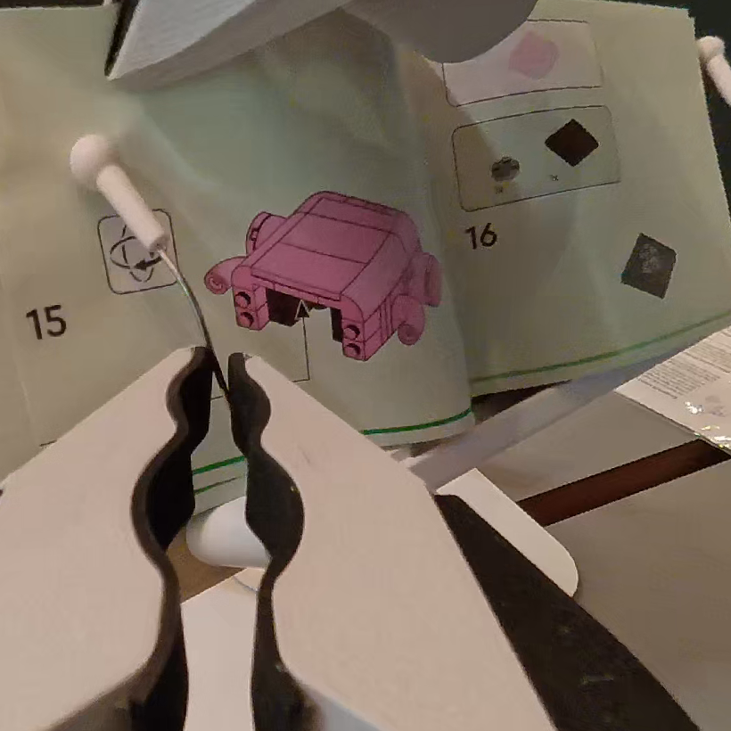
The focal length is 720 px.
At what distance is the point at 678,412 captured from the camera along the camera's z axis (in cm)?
48.3

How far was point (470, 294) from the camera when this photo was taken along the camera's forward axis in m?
0.21

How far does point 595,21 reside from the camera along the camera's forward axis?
0.23 m

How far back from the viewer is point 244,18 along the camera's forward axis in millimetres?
119

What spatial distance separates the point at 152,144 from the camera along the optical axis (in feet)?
0.48

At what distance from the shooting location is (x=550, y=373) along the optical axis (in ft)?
0.71

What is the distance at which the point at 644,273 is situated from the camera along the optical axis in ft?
0.77
